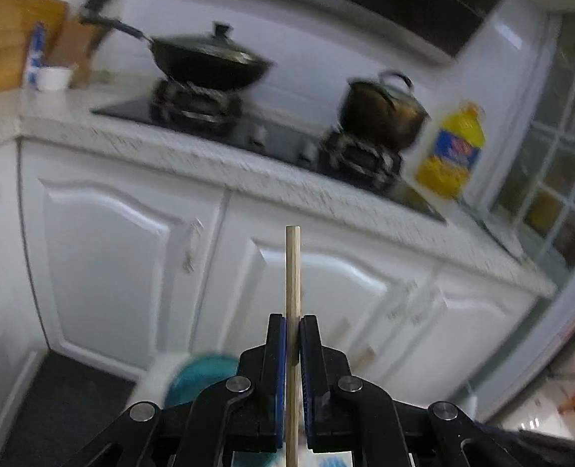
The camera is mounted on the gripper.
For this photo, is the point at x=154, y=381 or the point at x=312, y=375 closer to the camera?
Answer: The point at x=312, y=375
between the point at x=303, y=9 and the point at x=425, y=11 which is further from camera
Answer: The point at x=303, y=9
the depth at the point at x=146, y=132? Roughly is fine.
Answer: 18 in
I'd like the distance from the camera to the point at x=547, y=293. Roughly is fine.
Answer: 25 in
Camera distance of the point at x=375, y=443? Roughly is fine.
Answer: 2 in
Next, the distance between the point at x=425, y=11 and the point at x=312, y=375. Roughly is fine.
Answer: 39 in
